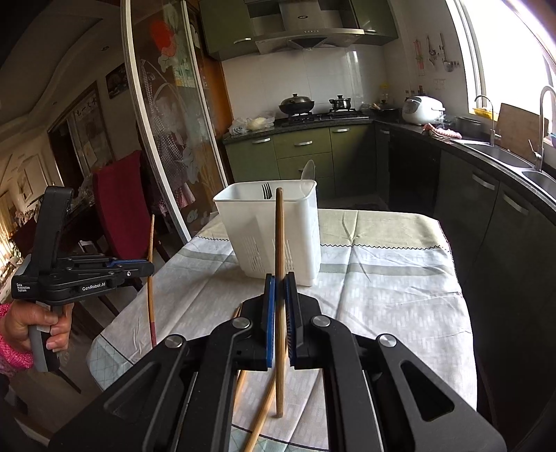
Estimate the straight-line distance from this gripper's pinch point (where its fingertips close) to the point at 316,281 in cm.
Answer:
22.8

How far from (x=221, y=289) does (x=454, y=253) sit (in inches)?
41.09

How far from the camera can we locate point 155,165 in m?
0.78

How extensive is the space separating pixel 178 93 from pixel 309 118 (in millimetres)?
1137

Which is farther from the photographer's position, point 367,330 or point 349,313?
point 349,313

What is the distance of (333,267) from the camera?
1.177ft

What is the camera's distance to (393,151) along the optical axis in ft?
4.21

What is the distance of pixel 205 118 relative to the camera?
135.9 cm

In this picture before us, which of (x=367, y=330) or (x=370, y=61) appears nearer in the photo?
(x=367, y=330)

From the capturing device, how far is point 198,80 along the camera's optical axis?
1214 mm

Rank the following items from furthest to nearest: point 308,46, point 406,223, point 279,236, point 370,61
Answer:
point 370,61 > point 308,46 > point 406,223 > point 279,236

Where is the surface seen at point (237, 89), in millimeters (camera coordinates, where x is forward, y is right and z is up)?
(1836, -396, 1441)

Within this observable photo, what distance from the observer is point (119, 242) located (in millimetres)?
877

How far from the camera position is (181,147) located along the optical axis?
102.9cm

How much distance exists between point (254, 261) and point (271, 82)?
211.0 centimetres

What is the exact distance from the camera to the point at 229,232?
32.8cm

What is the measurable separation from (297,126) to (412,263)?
1.52 m

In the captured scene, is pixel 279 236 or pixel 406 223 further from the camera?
pixel 406 223

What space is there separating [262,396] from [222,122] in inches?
80.39

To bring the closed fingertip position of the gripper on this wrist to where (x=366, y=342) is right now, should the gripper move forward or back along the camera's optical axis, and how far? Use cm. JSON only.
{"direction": "back", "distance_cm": 6.3}

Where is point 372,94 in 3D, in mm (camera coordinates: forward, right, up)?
(1773, 1021, 1428)

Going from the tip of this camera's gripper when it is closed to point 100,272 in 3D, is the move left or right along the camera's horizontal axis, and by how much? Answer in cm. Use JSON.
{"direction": "left", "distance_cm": 17.5}

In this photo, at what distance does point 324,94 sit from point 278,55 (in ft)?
2.08

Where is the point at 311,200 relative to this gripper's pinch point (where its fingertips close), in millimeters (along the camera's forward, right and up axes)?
(133, 43, 72)

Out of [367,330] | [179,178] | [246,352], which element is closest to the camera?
[246,352]

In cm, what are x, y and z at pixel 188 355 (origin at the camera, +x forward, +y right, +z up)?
(6.2, -3.1, -4.5)

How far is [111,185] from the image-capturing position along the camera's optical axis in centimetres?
77.5
